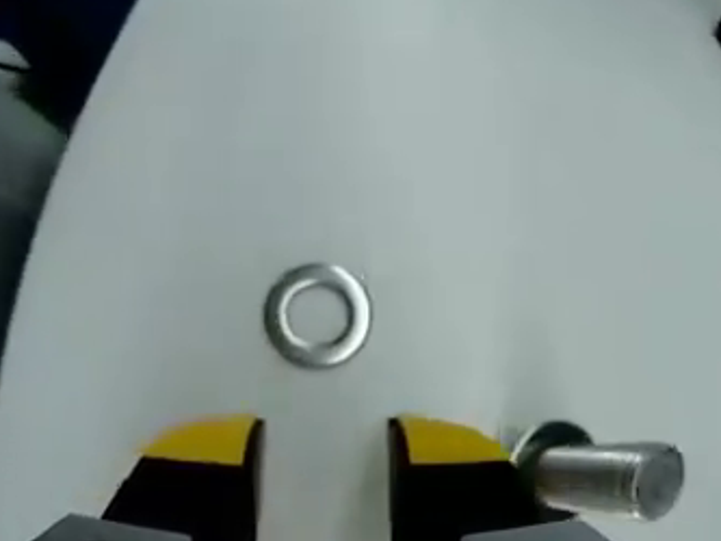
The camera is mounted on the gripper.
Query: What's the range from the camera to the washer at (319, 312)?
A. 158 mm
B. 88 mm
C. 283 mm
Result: A.
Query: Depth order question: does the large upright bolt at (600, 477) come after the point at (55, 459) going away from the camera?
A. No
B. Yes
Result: A.
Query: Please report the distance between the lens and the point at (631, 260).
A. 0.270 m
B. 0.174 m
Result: B.
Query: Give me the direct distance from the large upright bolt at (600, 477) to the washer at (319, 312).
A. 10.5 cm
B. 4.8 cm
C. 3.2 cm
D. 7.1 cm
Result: A.
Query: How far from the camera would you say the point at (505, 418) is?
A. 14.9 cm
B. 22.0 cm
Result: A.
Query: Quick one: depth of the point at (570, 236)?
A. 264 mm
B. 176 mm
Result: B.
